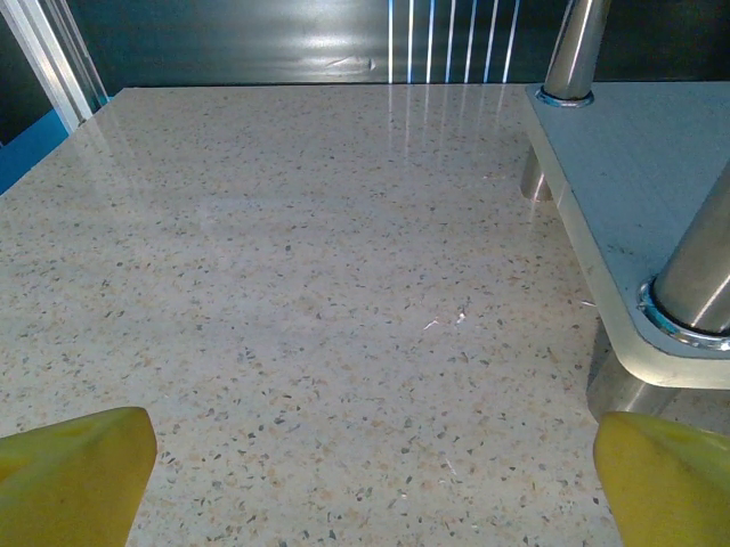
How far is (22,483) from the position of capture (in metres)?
0.06

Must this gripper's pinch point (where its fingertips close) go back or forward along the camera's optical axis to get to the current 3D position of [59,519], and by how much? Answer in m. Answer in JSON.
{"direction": "back", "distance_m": 0.025}

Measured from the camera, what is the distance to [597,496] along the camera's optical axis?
15.8cm

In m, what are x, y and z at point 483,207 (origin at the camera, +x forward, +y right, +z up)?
(0.285, 0.076, 0.042)

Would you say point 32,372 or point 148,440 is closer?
point 148,440

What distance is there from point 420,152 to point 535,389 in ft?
0.68

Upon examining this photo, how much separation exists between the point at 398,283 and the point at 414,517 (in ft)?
0.38

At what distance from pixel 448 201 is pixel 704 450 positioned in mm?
233

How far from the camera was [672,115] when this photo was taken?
0.23m

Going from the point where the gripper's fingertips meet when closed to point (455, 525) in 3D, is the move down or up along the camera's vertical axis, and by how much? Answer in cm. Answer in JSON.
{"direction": "down", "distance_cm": 5.4}

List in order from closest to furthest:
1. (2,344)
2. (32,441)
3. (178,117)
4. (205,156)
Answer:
1. (32,441)
2. (2,344)
3. (205,156)
4. (178,117)

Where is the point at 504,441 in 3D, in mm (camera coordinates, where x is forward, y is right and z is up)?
(174, 55, -67)

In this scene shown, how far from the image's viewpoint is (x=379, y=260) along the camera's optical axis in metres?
0.25

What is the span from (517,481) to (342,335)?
0.318 feet

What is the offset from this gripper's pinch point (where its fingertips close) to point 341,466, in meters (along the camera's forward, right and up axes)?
(0.077, -0.010, -0.040)

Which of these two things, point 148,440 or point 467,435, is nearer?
point 148,440

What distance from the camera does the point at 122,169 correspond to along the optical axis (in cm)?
33.7

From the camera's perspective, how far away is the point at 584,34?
0.22m

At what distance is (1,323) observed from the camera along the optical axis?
0.23 metres

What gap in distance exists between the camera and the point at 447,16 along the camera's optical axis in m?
0.40

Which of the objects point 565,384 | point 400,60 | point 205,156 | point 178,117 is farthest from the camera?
point 400,60

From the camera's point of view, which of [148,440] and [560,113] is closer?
[148,440]

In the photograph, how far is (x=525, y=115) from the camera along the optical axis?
25.3 cm

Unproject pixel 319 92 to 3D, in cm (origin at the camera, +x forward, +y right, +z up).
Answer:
(42.6, -4.3, 17.3)

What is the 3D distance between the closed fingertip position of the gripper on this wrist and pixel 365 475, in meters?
0.09

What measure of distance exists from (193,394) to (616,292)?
0.564 ft

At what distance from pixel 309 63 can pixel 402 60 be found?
9.0 cm
